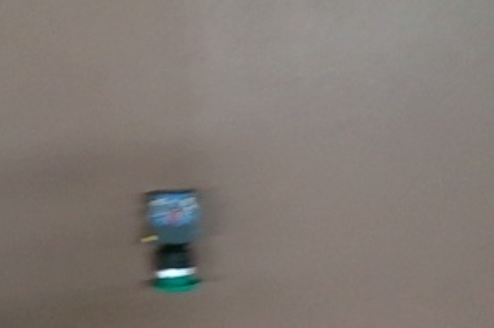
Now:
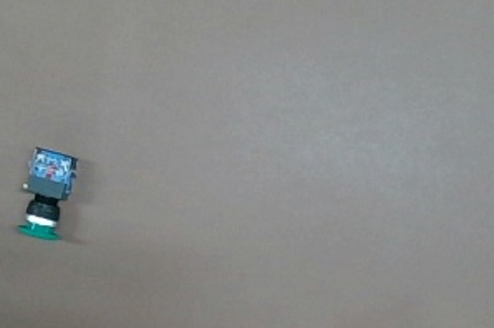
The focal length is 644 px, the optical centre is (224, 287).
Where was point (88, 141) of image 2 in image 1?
[201, 165]
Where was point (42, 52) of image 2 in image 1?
[121, 80]
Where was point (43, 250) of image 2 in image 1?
[184, 301]
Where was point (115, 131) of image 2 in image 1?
[227, 147]
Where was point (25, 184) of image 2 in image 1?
[149, 237]
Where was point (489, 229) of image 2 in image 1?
out of view
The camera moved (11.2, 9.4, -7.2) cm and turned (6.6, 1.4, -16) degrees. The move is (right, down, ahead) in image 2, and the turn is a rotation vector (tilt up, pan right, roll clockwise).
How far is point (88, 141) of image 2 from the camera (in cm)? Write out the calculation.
Match in image 1: (201, 165)
Lens distortion: small
Corrected for the turn = (201, 165) rotated by (-6.6, -1.4, 16) degrees = (210, 236)
Shift in x = 210 - 88 = 122 px
Pixels from centre = 210 - 224 = -14 px
Depth = (focal length × move right - pixels from centre × move ahead) / shift = (644 × 11.2 - (-14) × (-7.2)) / 122 = (7212.8 - 100.8) / 122 = 7112 / 122 = 58.3 cm
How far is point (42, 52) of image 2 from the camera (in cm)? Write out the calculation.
Match in image 1: (121, 80)
Lens distortion: small
Corrected for the turn = (121, 80) rotated by (-6.6, -1.4, 16) degrees = (158, 136)
Shift in x = 158 - 42 = 116 px
Pixels from centre = 158 - 224 = -66 px
Depth = (focal length × move right - pixels from centre × move ahead) / shift = (644 × 11.2 - (-66) × (-7.2)) / 116 = (7212.8 - 475.2) / 116 = 6737.6 / 116 = 58.1 cm
